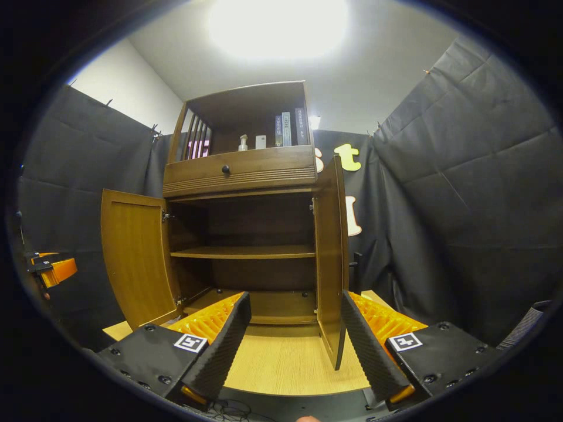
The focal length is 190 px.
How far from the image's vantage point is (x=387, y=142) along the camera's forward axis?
1.157m

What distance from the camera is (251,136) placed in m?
0.983

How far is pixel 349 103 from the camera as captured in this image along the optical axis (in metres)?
1.605

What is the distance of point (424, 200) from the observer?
30.76 inches

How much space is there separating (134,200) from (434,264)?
133.8cm

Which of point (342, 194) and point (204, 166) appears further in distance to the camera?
point (204, 166)

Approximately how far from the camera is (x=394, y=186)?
111.7cm

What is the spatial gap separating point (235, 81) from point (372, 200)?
2.192 metres

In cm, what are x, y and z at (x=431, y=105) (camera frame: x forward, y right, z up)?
(57.9, 74.2, 62.7)

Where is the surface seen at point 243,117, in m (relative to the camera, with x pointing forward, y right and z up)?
(0.926, -0.220, 0.592)

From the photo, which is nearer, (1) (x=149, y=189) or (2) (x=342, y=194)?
(2) (x=342, y=194)

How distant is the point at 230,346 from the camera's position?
3.18 inches

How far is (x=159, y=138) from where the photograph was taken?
118.5 cm

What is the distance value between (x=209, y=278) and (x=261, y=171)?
73.9 centimetres

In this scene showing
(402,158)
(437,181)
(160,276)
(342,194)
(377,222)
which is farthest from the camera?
(377,222)

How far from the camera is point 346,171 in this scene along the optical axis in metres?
1.411

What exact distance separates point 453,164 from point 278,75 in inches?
82.49

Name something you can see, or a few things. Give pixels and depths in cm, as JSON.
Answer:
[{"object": "table", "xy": [282, 357], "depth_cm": 44.1}]
